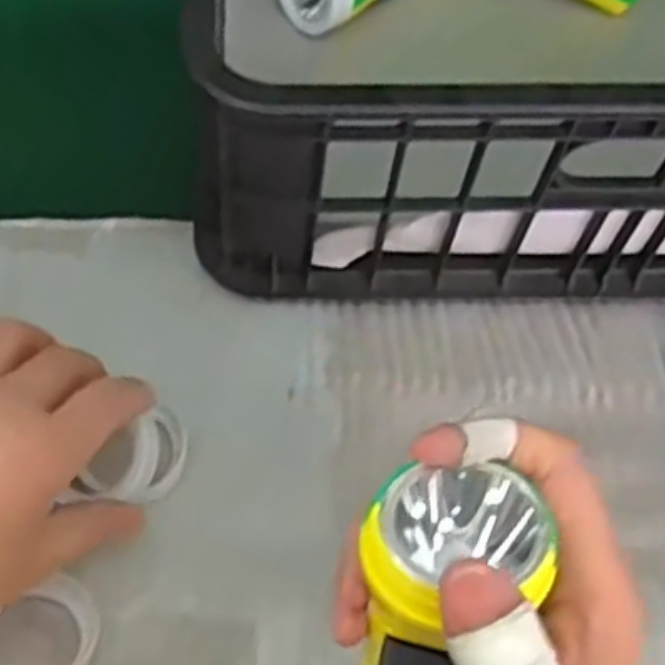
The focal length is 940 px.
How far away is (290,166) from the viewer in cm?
41.0

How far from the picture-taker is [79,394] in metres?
0.344

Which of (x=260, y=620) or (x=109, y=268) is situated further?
(x=109, y=268)

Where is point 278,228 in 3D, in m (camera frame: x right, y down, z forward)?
(-0.026, -0.047, 0.444)

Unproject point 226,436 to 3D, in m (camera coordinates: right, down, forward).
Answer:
(-0.050, 0.049, 0.443)

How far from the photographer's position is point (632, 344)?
19.01 inches

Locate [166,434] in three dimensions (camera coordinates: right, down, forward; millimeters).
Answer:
(-75, 46, 420)

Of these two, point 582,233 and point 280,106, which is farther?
point 582,233

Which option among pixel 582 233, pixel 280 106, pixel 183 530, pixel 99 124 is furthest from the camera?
pixel 99 124

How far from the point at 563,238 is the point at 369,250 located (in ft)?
0.296

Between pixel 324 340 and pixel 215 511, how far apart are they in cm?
10.0

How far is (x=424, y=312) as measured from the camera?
482 mm

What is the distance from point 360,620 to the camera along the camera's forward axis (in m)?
0.291

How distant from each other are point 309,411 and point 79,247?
152 mm

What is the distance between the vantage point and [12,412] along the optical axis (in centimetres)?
32.0

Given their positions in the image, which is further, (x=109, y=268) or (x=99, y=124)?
(x=99, y=124)

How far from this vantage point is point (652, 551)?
432 mm

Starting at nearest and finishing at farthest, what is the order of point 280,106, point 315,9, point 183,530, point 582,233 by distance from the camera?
point 280,106 → point 183,530 → point 582,233 → point 315,9

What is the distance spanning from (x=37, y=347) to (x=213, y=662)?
15.0 centimetres

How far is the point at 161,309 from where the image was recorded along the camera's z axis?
0.476 meters

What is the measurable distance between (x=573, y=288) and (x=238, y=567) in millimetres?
216

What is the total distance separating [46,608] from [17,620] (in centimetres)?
1.3

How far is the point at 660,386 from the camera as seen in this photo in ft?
1.547
